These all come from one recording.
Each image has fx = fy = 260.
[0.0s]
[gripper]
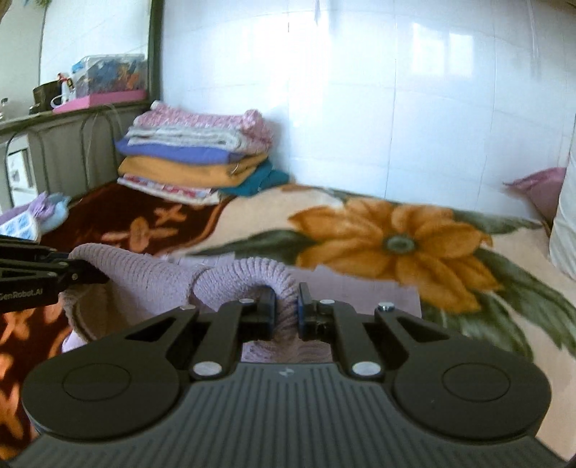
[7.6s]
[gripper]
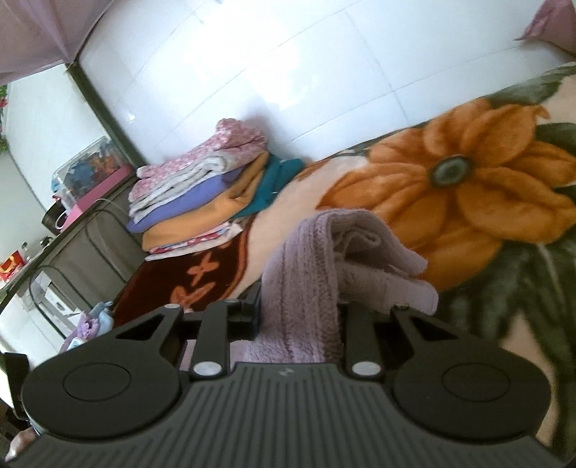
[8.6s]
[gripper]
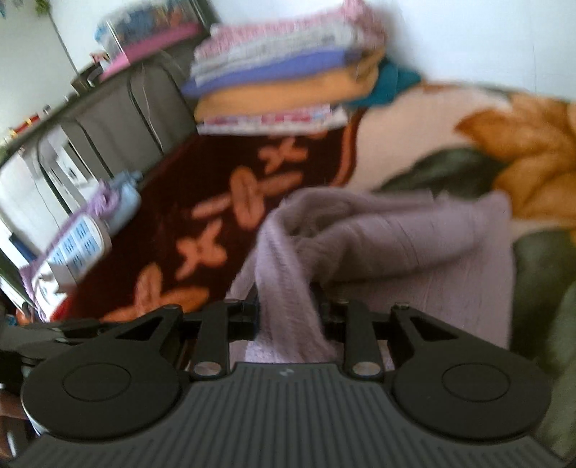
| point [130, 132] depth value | 58.1 centimeters |
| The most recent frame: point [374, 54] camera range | 48.0 centimeters |
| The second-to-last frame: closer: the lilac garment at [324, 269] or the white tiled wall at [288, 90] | the lilac garment |
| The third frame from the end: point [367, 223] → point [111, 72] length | 102.0 centimeters |
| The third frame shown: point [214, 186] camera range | 47.7 centimeters |
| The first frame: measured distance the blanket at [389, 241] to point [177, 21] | 107.3 centimeters |
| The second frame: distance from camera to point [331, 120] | 70.1 centimeters |
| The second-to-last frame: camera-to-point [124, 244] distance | 81.2 centimeters |
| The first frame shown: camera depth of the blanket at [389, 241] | 57.0 centimeters |
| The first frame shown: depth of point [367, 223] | 62.6 centimeters |
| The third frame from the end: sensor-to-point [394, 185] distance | 82.5 centimeters |
